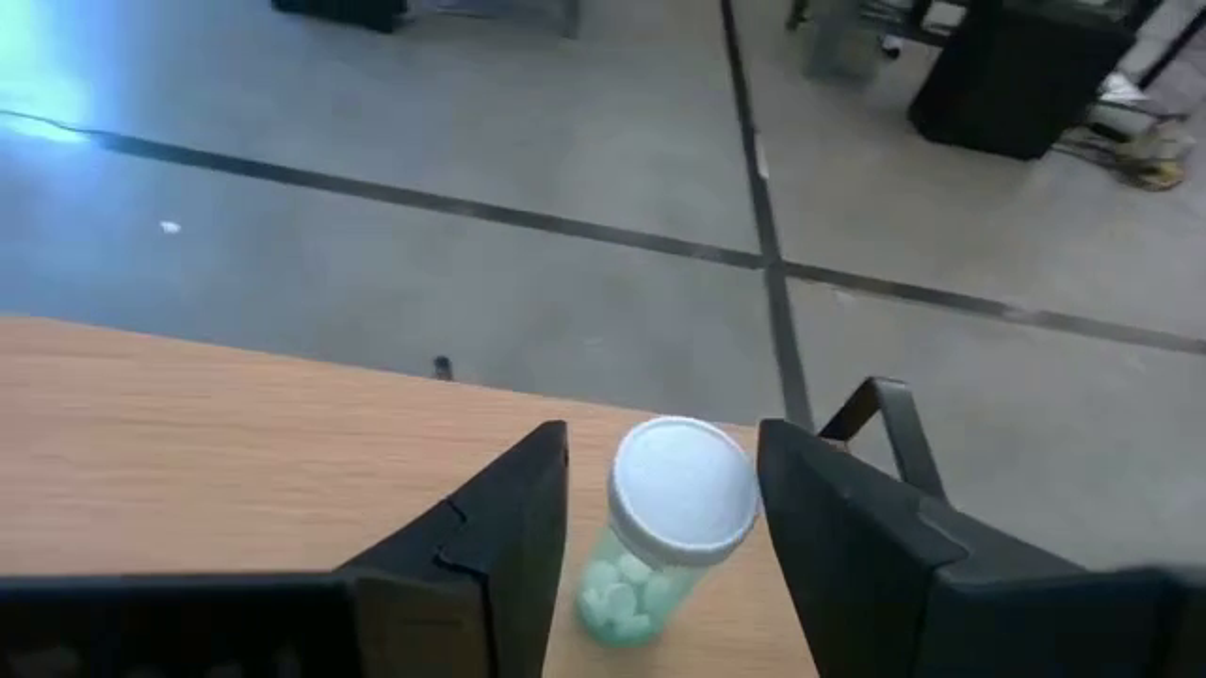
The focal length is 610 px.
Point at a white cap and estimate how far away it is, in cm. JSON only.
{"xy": [684, 481], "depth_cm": 10.3}
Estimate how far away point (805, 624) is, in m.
0.087
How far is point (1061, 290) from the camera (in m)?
2.169
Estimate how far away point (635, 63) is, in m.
2.623
